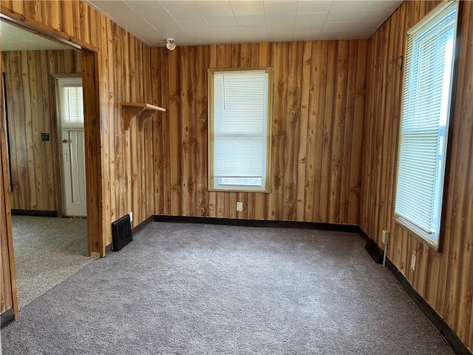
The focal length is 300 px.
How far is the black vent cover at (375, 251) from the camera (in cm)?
310.4
